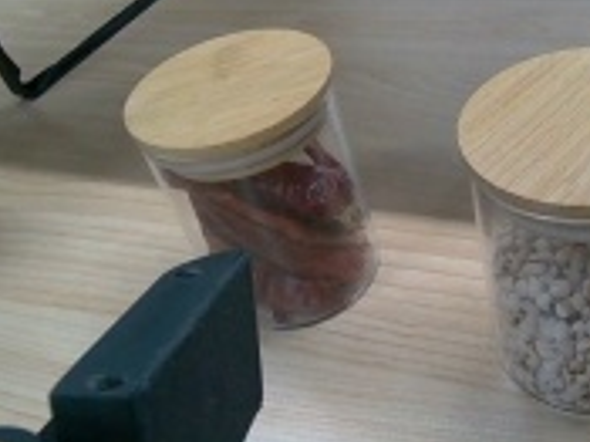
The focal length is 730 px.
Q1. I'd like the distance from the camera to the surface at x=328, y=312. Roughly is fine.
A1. 27 centimeters

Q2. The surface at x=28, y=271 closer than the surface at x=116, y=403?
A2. no

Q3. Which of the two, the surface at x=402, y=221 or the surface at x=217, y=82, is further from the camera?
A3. the surface at x=402, y=221

